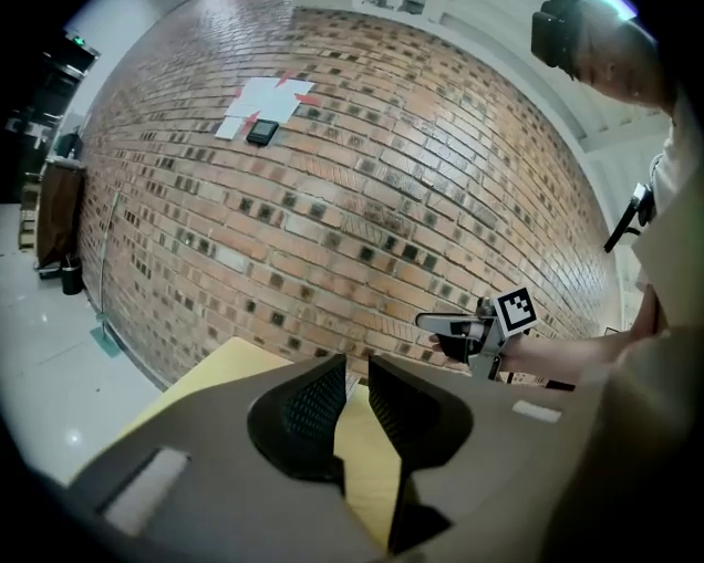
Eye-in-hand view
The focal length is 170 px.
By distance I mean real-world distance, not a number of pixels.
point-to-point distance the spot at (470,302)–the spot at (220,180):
97.3 centimeters.
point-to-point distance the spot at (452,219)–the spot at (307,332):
60.0 centimeters.
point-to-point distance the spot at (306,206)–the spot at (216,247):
33.8 centimeters.
